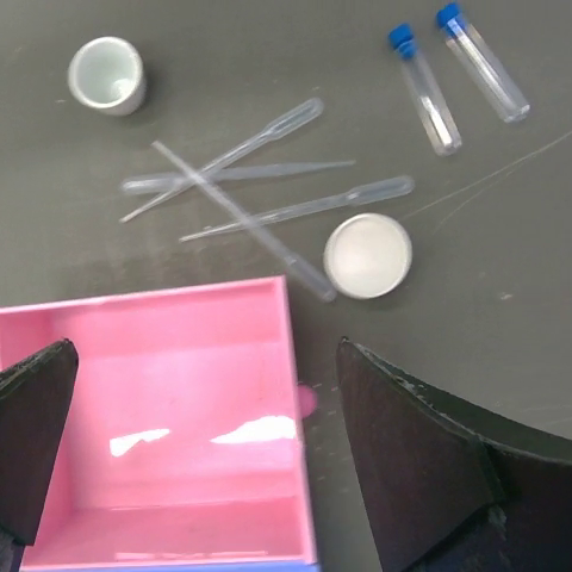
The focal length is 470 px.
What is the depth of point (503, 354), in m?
0.296
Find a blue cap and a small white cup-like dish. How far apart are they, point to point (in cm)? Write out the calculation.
Blue cap: at (400, 36), depth: about 29.4 cm
Small white cup-like dish: at (106, 78), depth: about 31.2 cm
Offset in the image plane: about 19.2 cm
Depth offset = 31.2 - 29.4 = 1.8 cm
Total distance = sqrt(offset in the image plane^2 + depth offset^2) = sqrt(19.2^2 + 1.8^2) = 19.3 cm
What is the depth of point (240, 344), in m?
0.315
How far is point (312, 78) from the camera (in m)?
0.312
